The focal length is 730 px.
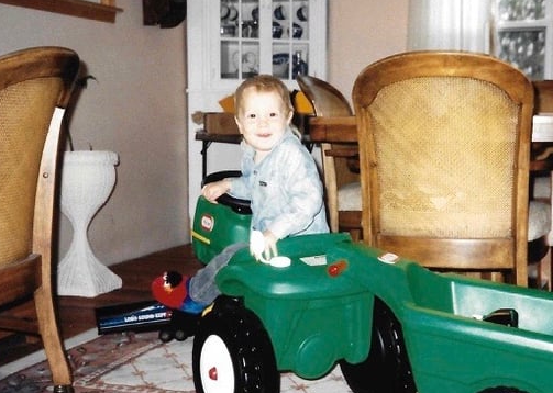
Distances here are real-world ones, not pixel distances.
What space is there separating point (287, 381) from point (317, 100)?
109cm

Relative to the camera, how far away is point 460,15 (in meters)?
4.82

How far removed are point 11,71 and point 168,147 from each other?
3239mm

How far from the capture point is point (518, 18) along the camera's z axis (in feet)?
16.3

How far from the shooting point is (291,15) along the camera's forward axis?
5086 mm

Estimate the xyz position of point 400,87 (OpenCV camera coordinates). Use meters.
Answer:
(0.32, -0.28, 1.87)

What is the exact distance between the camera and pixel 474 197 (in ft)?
6.31

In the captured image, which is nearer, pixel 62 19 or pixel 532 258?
pixel 532 258

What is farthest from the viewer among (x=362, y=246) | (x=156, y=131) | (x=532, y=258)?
(x=156, y=131)

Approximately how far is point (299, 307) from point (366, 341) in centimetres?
20

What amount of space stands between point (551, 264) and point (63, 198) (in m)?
2.22

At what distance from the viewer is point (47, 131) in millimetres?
1893

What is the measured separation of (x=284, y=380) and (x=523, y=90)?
1104 millimetres

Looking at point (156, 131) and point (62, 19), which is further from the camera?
point (156, 131)

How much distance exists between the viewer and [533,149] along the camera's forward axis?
353cm

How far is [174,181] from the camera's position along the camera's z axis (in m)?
4.98

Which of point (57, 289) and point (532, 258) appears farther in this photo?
point (57, 289)

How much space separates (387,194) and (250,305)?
54cm

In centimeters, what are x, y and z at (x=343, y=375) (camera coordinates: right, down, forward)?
(20, 52, 213)

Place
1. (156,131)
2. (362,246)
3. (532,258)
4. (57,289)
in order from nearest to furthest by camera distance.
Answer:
(362,246)
(532,258)
(57,289)
(156,131)

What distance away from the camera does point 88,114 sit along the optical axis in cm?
393

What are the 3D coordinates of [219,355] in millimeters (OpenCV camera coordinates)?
(-132, 368, 1715)

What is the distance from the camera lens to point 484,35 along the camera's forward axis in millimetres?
4797
